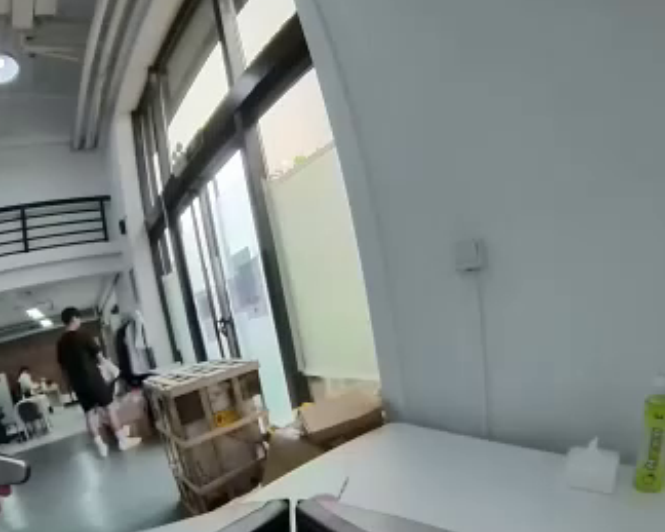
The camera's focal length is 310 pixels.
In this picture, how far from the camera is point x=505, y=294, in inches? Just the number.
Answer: 30.7
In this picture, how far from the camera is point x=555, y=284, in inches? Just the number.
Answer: 27.3
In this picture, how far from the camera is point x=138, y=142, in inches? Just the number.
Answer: 162.2
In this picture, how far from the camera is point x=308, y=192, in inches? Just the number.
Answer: 69.2
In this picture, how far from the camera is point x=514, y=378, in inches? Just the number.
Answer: 29.5
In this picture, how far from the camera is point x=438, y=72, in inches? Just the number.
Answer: 34.5
